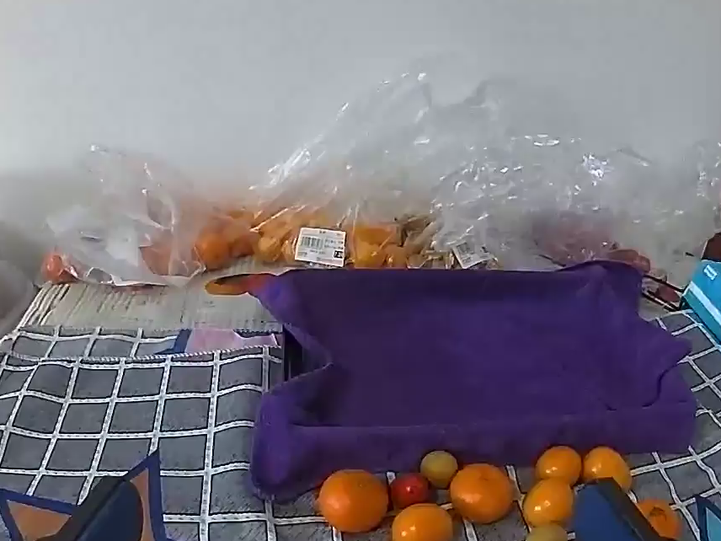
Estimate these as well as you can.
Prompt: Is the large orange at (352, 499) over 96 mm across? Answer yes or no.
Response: no

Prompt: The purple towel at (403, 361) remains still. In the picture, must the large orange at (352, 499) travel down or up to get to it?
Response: up

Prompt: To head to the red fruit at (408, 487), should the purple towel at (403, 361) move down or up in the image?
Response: down

